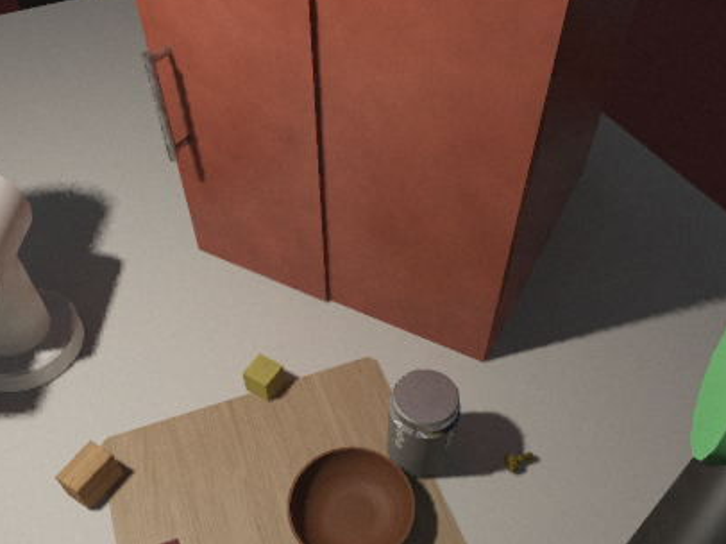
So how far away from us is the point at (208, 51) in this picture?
27.5 inches

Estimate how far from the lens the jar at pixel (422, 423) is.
25.6 inches

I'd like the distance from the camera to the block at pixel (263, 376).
30.6 inches

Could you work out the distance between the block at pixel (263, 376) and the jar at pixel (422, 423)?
8.3 inches

